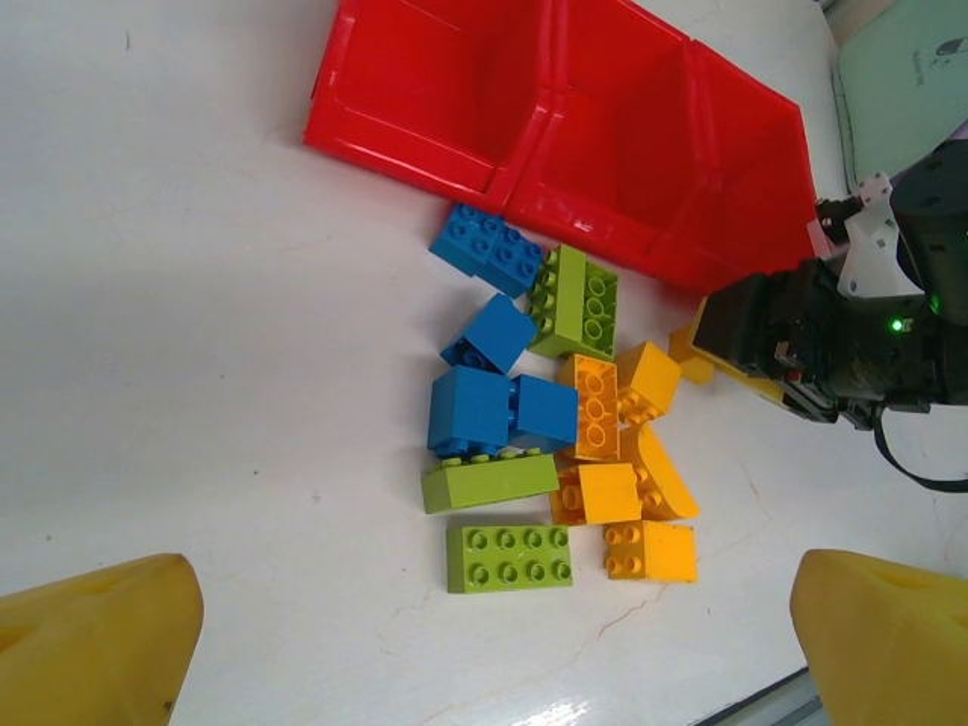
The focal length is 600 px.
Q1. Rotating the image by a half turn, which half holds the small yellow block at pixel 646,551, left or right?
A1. left

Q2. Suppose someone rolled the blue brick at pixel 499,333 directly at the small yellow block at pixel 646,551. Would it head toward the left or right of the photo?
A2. right

